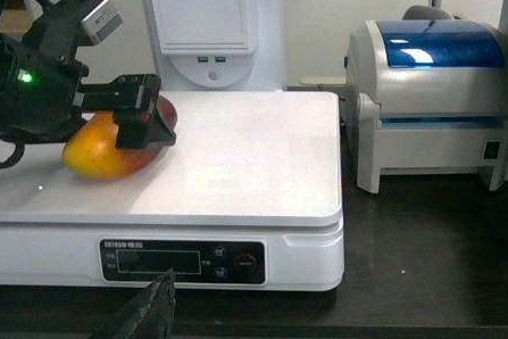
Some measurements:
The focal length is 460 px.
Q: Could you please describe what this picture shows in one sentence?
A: A black gripper holds a red and yellow mango-like fruit on the white platform of a scale-like machine, with a grey and blue device on the dark surface to the right.
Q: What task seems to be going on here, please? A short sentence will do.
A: The gripper seems to be picking up or placing a fruit on a white platform.
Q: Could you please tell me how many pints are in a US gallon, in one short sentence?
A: There are eight US pints in a US gallon.
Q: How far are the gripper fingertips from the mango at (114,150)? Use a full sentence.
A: The separation between the fingertips and the mango at (114,150) measures 0.324 m.
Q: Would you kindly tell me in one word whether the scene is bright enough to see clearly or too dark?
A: Bright
